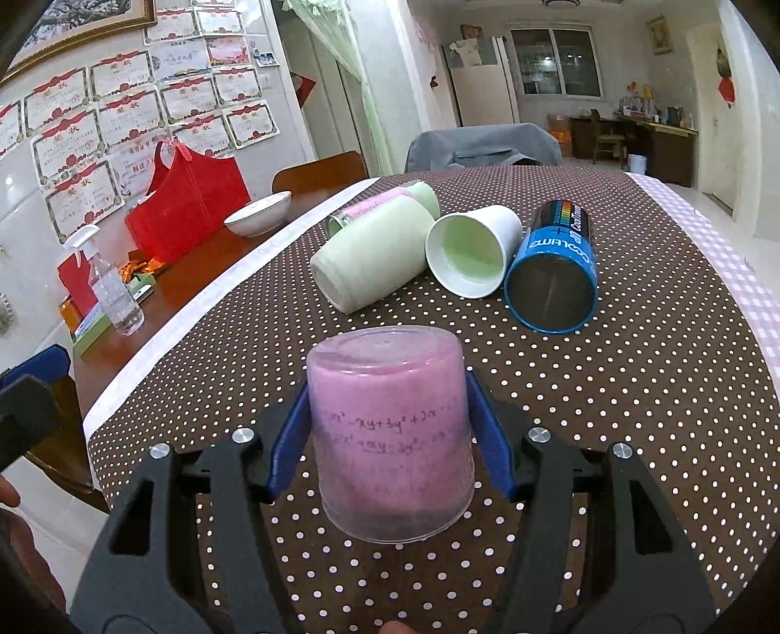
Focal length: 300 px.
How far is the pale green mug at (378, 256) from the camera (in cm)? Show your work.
Actual size ≈ 6.9 cm
Edges: (356, 220), (397, 288)
Size in the image = √((397 - 356)² + (288 - 220)²) = 79 px
Depth = focal length · actual size / size in the image = 300 · 6.9 / 79 = 26.2 cm
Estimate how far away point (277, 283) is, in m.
0.36
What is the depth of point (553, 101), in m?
3.31
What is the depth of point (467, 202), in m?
0.44
